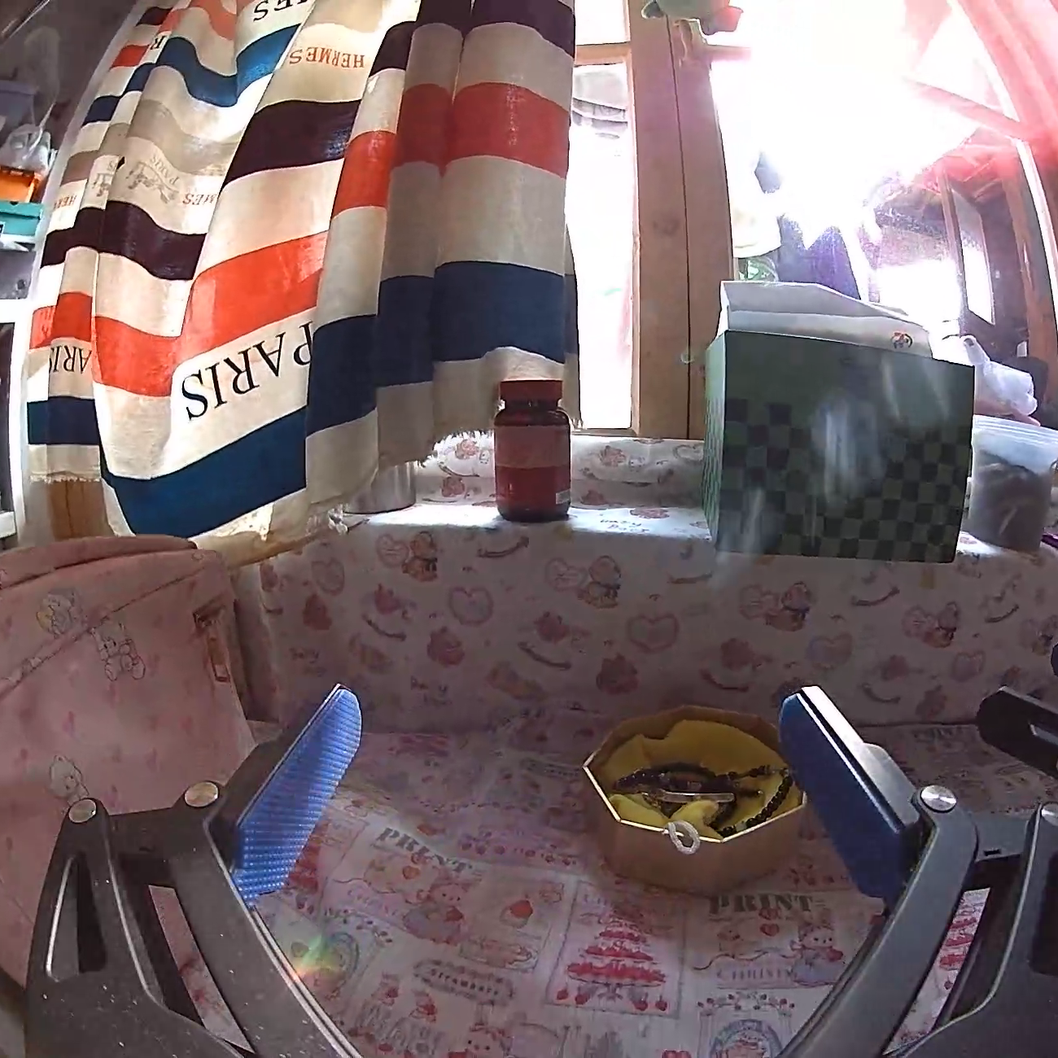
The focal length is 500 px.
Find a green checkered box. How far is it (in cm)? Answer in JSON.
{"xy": [837, 449], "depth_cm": 26.3}
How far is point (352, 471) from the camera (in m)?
0.284
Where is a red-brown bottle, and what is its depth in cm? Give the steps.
Position in the image: (530, 427)
Endpoints: (532, 379), (532, 521)
Size in pixels = 521 - 379 = 142 px
True size ~ 10.2 cm
Depth = focal length * true size / size in pixels = 500 * 10.2 / 142 = 35.9 cm
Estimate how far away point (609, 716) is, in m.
0.364
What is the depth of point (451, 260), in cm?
27.1
